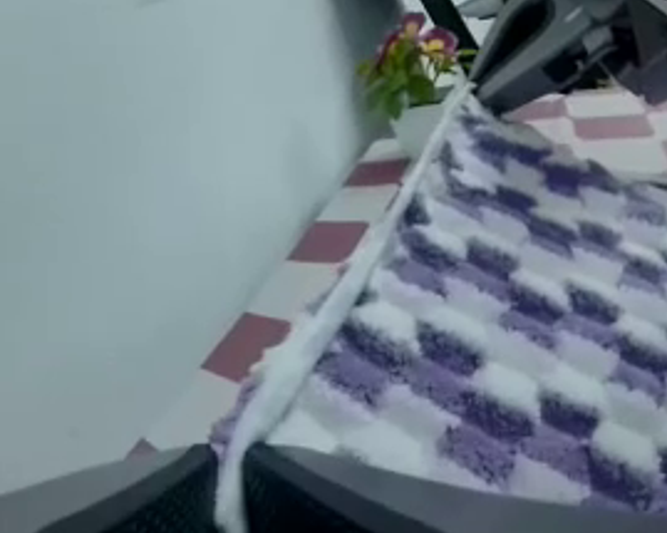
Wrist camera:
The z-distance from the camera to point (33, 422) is 203 mm.
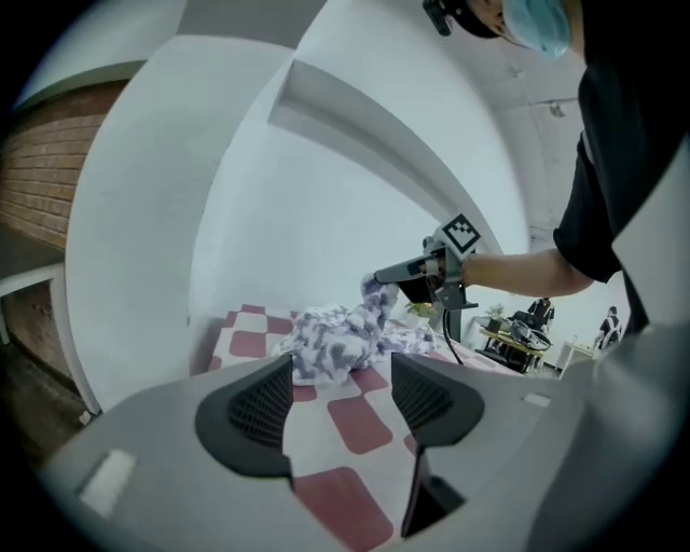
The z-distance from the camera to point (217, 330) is 420 mm.
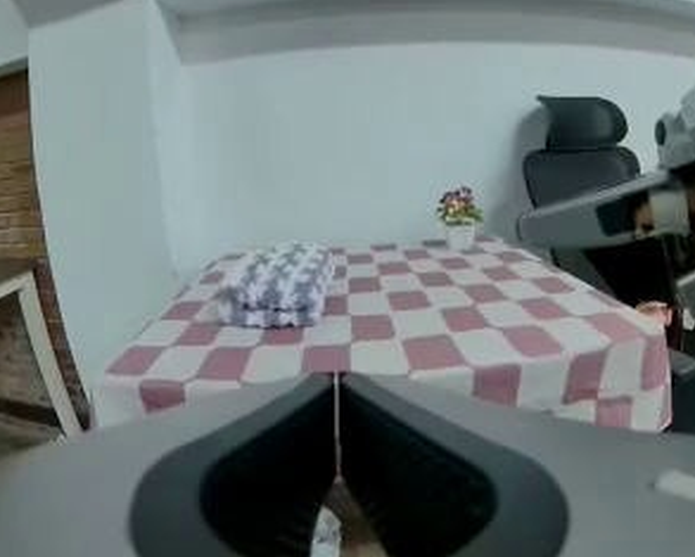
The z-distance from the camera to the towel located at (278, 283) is 577 mm.
